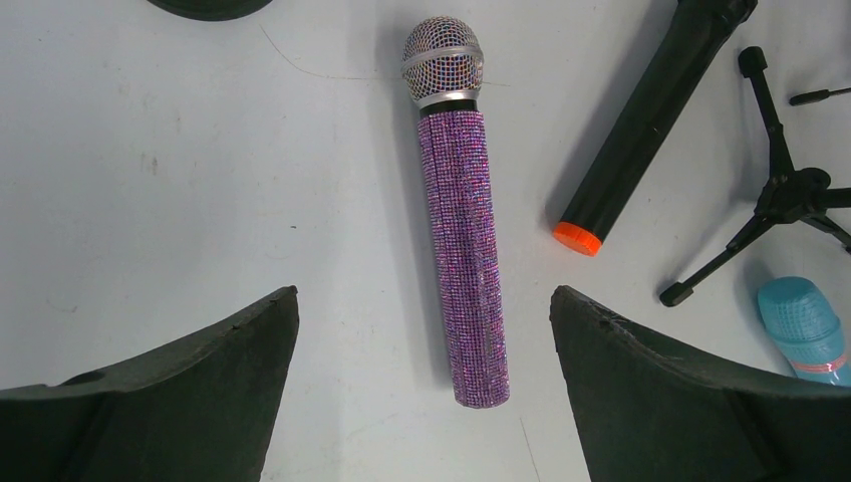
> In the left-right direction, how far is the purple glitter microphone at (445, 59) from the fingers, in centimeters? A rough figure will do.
1 centimeter to the right, more or less.
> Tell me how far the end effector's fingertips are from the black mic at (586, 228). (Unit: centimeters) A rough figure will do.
18 centimeters, roughly.
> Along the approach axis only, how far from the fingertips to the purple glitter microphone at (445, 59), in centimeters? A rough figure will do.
15 centimeters more.
